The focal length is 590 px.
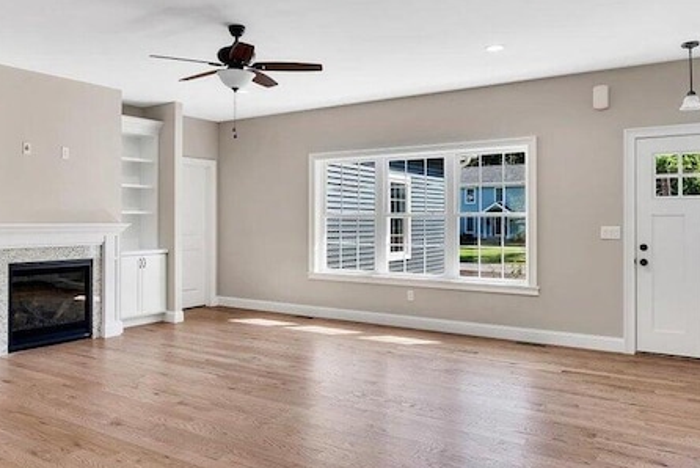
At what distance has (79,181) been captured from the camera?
5.90 metres

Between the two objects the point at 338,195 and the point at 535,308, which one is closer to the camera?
the point at 535,308

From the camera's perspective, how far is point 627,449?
3.40 meters

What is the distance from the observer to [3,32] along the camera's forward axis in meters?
4.21

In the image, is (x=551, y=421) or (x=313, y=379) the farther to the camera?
(x=313, y=379)

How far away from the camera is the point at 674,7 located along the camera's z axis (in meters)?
4.17

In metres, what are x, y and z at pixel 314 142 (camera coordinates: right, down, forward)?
(-0.46, -1.18, 7.58)

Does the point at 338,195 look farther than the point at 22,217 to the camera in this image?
Yes

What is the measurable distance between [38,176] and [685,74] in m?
6.04

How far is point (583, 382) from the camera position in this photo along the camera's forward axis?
15.6 feet

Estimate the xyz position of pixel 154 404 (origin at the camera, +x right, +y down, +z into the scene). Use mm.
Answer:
(-1316, 1144, 3914)

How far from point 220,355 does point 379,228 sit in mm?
2769

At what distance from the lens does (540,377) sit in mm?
4860

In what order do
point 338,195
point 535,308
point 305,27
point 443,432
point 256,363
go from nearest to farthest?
point 443,432, point 305,27, point 256,363, point 535,308, point 338,195

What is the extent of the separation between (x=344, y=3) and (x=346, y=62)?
1410mm

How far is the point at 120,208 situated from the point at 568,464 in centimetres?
506

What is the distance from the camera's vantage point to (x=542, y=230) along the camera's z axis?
20.4ft

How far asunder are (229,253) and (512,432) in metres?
5.45

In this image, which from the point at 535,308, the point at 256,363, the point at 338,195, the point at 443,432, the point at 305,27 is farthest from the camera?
the point at 338,195

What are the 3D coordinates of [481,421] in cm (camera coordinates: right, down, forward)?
(79, 115, 379)

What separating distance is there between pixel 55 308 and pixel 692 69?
635 cm

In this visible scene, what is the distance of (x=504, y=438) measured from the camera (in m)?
3.51

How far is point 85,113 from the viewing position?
5936 mm
